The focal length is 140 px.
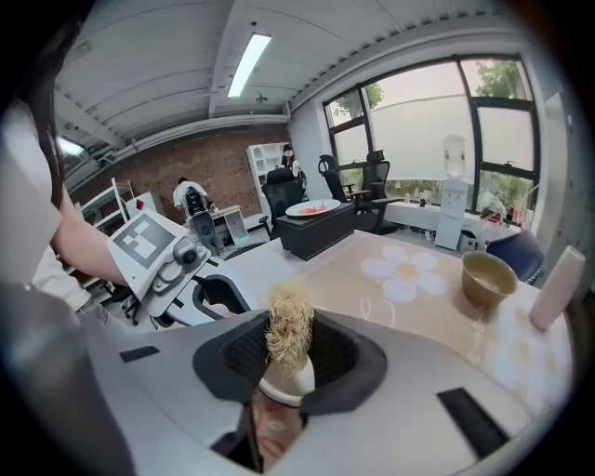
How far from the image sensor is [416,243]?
1.55 metres

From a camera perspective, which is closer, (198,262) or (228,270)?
(198,262)

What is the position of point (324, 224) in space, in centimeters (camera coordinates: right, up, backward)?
(7.8, 4.1, -34.5)

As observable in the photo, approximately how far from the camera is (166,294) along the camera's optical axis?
0.12 m

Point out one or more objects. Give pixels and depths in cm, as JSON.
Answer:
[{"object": "scrubber", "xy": [288, 336], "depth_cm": 8.0}]

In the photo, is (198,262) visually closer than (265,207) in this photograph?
Yes

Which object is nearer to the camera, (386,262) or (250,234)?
(386,262)

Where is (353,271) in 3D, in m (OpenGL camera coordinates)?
(0.125, -0.065, -0.275)

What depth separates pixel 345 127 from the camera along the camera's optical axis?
2.23m

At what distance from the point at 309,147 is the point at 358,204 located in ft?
6.93

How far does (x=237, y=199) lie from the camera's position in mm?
2945

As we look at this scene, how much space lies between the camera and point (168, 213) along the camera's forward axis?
2237 mm

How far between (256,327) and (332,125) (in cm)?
351.9

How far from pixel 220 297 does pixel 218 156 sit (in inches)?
130.70

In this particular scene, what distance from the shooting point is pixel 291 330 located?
0.265 ft

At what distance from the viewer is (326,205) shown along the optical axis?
1.218 ft

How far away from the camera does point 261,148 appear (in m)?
2.74

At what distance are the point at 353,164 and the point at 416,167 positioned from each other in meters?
1.20
